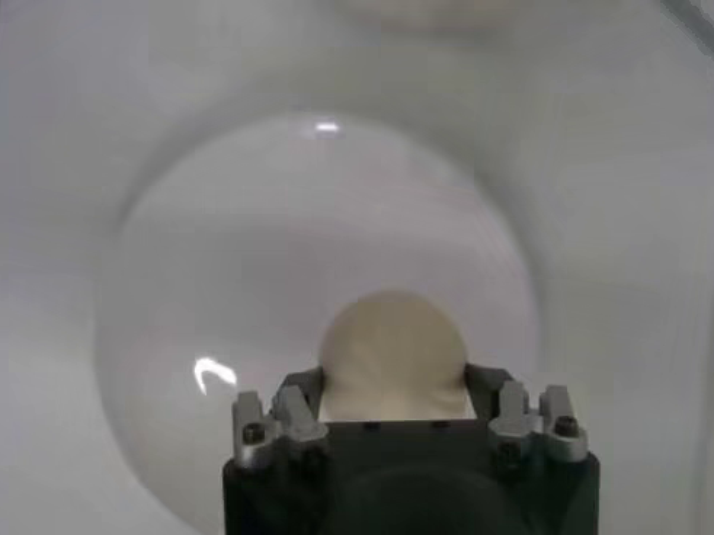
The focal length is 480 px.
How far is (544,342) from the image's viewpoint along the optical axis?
1.223 feet

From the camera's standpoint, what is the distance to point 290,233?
36.3cm

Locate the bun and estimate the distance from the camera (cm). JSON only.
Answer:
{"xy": [391, 354], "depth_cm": 22.8}

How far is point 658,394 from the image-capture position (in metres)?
0.375

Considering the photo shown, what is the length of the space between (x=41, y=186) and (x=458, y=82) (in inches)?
12.79

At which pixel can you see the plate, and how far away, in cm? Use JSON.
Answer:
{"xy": [208, 292], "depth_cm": 35.8}

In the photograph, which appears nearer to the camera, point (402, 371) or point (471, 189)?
point (402, 371)

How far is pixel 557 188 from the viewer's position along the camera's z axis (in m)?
0.380

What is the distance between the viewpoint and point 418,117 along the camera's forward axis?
0.378 meters

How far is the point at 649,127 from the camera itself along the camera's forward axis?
38.7cm

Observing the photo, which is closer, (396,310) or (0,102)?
(396,310)

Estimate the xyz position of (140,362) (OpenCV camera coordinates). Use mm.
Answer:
(-155, 68, 351)

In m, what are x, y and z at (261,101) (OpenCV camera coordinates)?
(-0.073, -0.127, 0.373)

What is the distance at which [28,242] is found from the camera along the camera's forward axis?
1.180ft

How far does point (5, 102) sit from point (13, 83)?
0.050ft

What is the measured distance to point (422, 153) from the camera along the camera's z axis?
350mm

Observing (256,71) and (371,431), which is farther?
(256,71)

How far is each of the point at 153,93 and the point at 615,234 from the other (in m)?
0.379

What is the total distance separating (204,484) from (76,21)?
35.5cm
